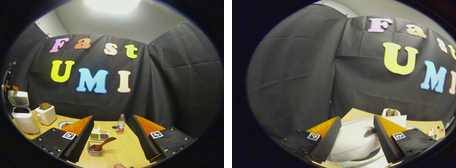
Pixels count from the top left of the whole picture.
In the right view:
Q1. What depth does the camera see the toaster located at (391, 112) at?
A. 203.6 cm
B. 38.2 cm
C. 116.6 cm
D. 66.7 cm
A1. B. 38.2 cm

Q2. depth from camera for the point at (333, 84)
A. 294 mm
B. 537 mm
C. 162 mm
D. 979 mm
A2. D. 979 mm

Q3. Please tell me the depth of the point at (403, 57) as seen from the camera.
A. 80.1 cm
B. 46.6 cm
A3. B. 46.6 cm

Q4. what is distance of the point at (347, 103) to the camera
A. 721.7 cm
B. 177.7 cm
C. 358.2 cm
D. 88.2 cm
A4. D. 88.2 cm

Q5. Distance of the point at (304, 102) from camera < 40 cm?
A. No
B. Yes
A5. A. No

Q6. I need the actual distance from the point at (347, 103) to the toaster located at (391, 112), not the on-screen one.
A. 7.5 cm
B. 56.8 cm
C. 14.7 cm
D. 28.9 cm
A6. B. 56.8 cm

